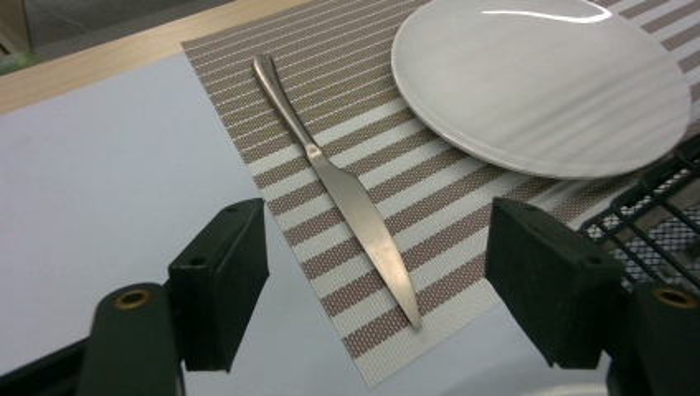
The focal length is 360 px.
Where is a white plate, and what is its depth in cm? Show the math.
Position in the image: (535, 78)
Edge pixels: (400, 89), (689, 89)
Size in the image = 689 - 400 = 289 px
Actual size ≈ 19.4 cm
Distance from the camera = focal length * actual size / size in the image = 360 * 19.4 / 289 = 24.2 cm
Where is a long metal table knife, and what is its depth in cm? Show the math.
Position in the image: (344, 185)
Edge pixels: (331, 195), (358, 178)
Size in the image = sqrt((358 - 331)^2 + (195 - 178)^2) = 32 px
Actual size ≈ 2.0 cm
Distance from the camera = focal length * actual size / size in the image = 360 * 2.0 / 32 = 22.5 cm
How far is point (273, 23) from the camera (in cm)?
31.6
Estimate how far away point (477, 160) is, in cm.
23.3
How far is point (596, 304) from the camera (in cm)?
6.7
